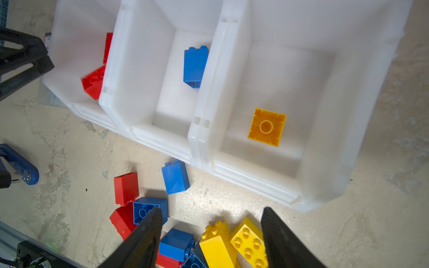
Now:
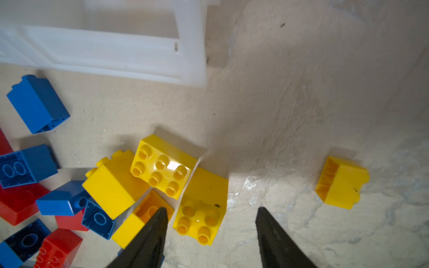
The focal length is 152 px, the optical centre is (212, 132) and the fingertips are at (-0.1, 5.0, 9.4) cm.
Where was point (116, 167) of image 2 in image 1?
[224, 238]
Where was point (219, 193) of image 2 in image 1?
out of view
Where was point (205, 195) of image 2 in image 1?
out of view
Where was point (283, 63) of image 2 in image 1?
[349, 201]
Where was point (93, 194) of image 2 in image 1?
[206, 253]
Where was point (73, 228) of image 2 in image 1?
[167, 267]
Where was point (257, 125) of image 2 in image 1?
[325, 235]
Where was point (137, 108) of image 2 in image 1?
[239, 196]
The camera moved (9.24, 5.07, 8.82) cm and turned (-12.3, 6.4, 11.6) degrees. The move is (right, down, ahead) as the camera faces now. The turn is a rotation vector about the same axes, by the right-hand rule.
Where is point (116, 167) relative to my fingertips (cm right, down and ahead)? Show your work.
In image 1: (224, 238)
Lens distortion: small
Without the rotation = (224, 238) rotated by (12.3, -6.4, -11.6) degrees = (222, 192)
Disparity in x = 222 - 116 = 106 px
Pixels from centre = 222 - 212 = 10 px
Depth = (focal length · move right - pixels from centre · move ahead) / disparity = (152 · 9.24 - 10 · 8.82) / 106 = (1404.48 - 88.2) / 106 = 1316.28 / 106 = 12.4 cm
Right of the camera = (x - centre x) · depth / focal length = (116 - 212) · 12.4 / 152 = -7.8 cm
Down from the camera = (y - centre y) · depth / focal length = (167 - 132) · 12.4 / 152 = 2.9 cm
Offset = (right, down, depth) - fingertips = (-7.8, 2.9, 12.4) - (-0.1, 5.0, 9.4) = (-7.7, -2.1, 3.0) cm
Is that point where the fingertips would close? no
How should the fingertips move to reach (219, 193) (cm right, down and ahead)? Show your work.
In image 1: out of view, so can't triangulate
Depth by eye ≈ 11.6 cm
Right of the camera ≈ 0.6 cm
Down from the camera ≈ 4.4 cm
Offset = (right, down, depth) - fingertips = (0.6, 4.4, 11.6) - (-0.1, 5.0, 9.4) = (0.7, -0.6, 2.2) cm
Is that point where the fingertips would close? no
